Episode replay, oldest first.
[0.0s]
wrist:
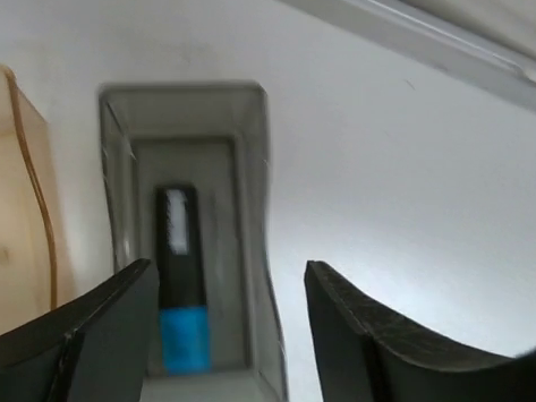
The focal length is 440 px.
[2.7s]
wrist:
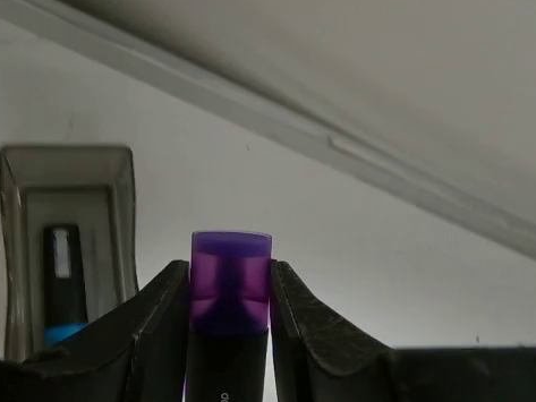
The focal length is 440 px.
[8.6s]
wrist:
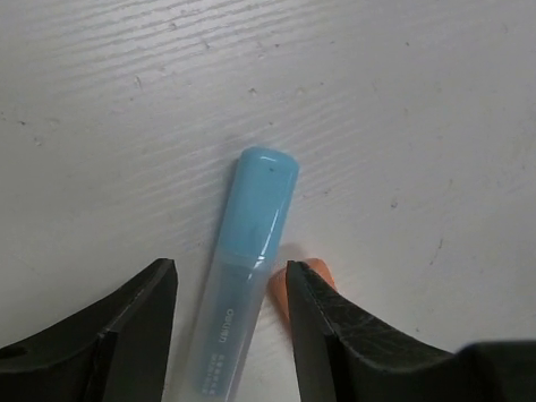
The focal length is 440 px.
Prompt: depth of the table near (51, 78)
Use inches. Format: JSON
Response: {"value_in": 6.2}

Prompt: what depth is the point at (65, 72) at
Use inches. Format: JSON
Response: {"value_in": 6.2}

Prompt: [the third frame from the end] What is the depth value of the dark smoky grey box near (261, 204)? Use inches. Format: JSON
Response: {"value_in": 10.9}

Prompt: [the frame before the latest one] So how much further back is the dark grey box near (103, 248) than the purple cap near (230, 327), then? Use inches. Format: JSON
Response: {"value_in": 8.3}

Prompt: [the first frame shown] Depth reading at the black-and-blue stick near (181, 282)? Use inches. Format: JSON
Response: {"value_in": 9.6}

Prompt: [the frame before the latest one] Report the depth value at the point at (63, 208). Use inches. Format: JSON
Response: {"value_in": 12.7}

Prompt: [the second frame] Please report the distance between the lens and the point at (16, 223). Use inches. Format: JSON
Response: {"value_in": 12.0}

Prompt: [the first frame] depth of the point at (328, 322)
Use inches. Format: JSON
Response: {"value_in": 4.3}

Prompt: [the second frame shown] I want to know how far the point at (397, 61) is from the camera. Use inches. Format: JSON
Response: {"value_in": 13.5}

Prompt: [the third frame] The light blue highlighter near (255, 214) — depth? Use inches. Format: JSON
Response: {"value_in": 6.8}

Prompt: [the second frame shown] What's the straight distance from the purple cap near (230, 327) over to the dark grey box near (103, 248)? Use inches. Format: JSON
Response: {"value_in": 9.4}

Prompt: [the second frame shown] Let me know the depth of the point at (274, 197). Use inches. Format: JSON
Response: {"value_in": 15.8}

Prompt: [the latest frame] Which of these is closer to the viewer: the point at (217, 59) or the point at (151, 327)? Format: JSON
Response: {"value": "point at (151, 327)"}

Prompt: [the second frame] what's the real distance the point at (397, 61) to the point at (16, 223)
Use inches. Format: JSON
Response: {"value_in": 12.0}

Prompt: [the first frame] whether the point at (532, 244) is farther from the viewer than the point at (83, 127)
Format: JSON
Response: {"value": true}

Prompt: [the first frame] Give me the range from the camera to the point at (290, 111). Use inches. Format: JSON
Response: {"value_in": 11.4}

